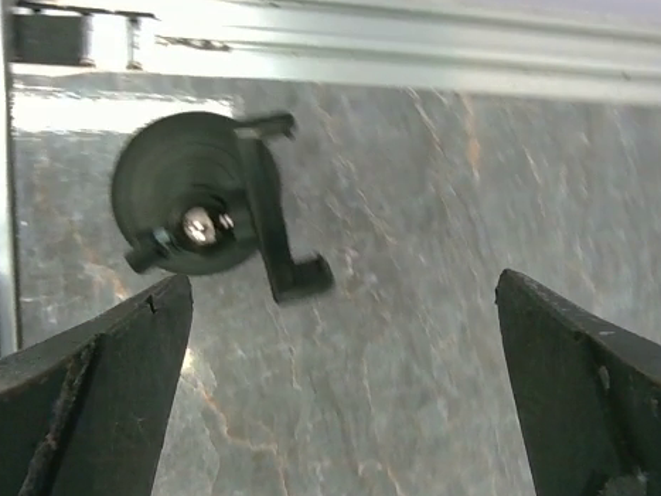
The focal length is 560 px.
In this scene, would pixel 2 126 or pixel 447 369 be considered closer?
pixel 2 126

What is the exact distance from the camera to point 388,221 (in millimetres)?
422

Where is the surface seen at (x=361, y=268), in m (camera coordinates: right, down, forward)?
(0.024, 0.015, 0.424)

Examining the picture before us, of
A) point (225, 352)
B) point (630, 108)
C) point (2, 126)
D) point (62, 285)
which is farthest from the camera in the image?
point (630, 108)

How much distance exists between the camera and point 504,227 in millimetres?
445

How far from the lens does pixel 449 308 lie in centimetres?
44.7

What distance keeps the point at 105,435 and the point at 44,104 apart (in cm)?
31.7

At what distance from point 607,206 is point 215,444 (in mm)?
373

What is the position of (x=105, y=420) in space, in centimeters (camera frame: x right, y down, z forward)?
(-4.0, 3.1, 10.1)

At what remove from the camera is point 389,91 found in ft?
1.323

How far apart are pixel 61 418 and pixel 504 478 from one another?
1.581 feet

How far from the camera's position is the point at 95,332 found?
106 millimetres

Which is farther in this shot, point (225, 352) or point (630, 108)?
point (630, 108)

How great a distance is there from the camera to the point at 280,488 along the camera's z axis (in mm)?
442

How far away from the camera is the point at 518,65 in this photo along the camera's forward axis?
0.426 m

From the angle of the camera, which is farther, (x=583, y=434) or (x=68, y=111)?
(x=68, y=111)

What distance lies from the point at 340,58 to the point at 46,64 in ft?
0.644

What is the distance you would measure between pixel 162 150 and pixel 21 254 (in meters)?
0.115

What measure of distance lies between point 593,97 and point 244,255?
0.311 metres

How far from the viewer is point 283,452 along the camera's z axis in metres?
0.438

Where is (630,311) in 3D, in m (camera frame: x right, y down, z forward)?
(0.269, 0.057, 0.489)

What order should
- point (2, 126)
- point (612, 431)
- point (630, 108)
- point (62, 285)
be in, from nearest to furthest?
point (612, 431)
point (2, 126)
point (62, 285)
point (630, 108)

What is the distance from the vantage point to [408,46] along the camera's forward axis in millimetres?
404
